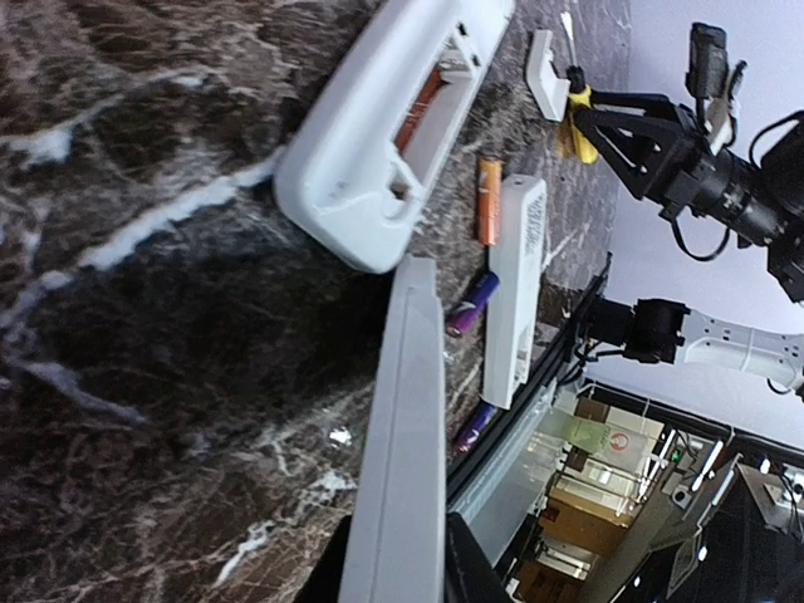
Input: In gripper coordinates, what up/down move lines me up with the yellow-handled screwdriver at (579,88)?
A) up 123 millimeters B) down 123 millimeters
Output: A
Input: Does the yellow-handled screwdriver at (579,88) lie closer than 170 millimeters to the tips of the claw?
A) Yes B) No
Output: B
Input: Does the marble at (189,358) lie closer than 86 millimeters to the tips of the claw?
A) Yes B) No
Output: A
